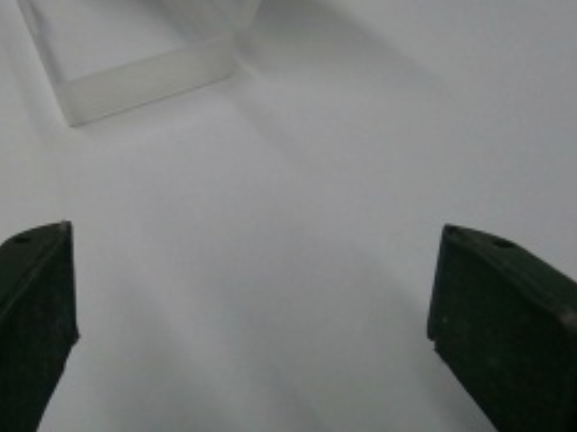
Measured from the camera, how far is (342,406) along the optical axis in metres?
0.134

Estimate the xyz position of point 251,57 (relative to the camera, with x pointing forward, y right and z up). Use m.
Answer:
(0.220, -0.016, 0.065)

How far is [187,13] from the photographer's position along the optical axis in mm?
238

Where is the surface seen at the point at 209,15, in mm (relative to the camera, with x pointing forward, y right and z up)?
(231, -35, 88)

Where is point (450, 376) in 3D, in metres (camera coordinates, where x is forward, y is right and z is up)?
(0.140, 0.039, -0.040)

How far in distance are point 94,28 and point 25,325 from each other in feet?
0.633

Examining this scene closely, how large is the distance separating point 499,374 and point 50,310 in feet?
0.235

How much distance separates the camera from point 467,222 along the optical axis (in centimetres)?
17.3

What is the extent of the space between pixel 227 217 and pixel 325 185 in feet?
0.113

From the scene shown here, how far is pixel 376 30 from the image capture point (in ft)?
0.771

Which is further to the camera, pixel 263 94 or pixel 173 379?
pixel 263 94

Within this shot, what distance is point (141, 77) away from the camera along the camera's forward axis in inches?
7.57

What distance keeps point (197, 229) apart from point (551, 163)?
11.9 centimetres

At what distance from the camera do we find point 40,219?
0.162m

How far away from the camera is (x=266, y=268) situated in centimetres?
15.7

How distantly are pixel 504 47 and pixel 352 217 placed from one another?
11.3cm

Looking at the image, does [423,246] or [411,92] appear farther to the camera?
[411,92]

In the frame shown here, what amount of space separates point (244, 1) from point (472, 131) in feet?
0.316

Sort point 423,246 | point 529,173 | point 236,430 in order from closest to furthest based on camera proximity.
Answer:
point 236,430
point 423,246
point 529,173

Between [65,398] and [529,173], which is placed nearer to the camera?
[65,398]

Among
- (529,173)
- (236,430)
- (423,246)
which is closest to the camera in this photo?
(236,430)

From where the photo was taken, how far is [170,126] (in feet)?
0.630

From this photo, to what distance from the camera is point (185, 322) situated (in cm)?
14.4
